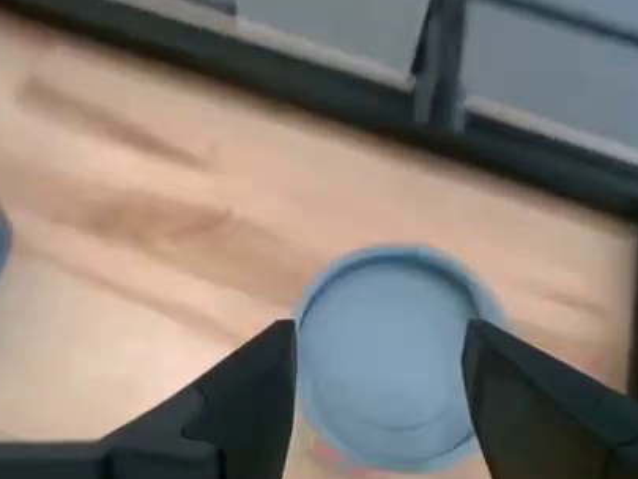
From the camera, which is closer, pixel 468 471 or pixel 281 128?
pixel 468 471

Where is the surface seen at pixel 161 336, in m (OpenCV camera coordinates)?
(-0.064, 0.040, 0.209)

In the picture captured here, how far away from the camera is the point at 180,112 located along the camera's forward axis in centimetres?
26.8

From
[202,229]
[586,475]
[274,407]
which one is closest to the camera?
[586,475]

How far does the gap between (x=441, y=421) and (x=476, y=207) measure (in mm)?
130

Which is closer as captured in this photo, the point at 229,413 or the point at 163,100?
the point at 229,413

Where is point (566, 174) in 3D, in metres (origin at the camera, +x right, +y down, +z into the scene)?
(0.116, -0.030, 0.237)

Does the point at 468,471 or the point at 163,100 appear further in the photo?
the point at 163,100

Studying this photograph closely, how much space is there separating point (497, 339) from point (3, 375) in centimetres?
19.1

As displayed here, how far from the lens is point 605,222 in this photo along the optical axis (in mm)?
242

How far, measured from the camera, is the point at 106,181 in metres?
0.246

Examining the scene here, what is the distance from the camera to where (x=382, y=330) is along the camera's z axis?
152 millimetres

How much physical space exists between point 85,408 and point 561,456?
0.179m

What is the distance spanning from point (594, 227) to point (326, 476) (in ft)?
0.552

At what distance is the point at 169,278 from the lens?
0.728 feet

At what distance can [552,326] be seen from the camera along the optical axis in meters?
0.217

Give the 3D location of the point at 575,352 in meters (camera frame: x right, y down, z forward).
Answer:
(0.108, 0.048, 0.211)

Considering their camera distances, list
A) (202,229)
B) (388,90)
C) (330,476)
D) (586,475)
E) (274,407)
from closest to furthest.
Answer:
1. (586,475)
2. (274,407)
3. (330,476)
4. (202,229)
5. (388,90)

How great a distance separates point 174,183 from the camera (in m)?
0.247

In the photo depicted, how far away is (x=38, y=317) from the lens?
0.693 feet

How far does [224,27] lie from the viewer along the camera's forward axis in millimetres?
280

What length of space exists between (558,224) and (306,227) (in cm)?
12.0
